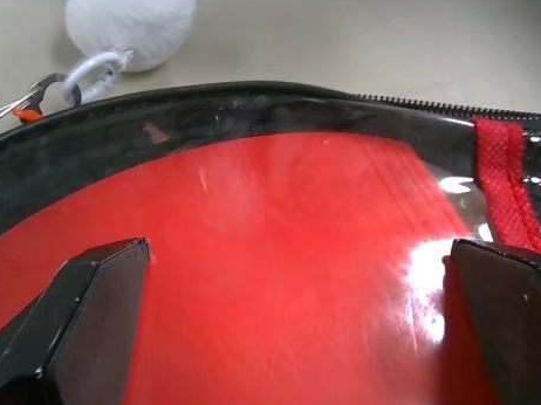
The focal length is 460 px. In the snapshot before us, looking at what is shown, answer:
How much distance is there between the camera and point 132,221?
0.115 meters

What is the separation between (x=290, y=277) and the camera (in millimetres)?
107

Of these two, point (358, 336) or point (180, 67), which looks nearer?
point (358, 336)

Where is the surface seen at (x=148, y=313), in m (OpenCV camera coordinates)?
(-0.027, 0.024, 0.100)

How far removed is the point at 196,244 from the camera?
0.367ft

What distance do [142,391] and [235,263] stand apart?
35 millimetres

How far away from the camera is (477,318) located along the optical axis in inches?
3.66

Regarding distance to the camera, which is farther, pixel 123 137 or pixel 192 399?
pixel 123 137

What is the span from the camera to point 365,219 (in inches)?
4.52

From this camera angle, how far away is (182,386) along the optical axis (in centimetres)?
9.1

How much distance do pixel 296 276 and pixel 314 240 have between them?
0.011m

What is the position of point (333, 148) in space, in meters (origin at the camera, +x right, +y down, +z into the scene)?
(0.017, -0.015, 0.128)

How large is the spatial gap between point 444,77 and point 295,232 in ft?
0.366

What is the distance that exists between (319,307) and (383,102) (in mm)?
64

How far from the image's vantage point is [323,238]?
0.371 feet

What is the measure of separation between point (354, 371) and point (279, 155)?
0.060 m

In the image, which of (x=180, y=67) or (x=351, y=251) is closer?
(x=351, y=251)

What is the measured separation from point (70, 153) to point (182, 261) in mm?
43

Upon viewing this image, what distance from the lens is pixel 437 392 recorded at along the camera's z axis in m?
0.089

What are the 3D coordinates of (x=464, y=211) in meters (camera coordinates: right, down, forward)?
(0.049, 0.002, 0.116)

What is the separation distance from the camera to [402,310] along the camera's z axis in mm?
101
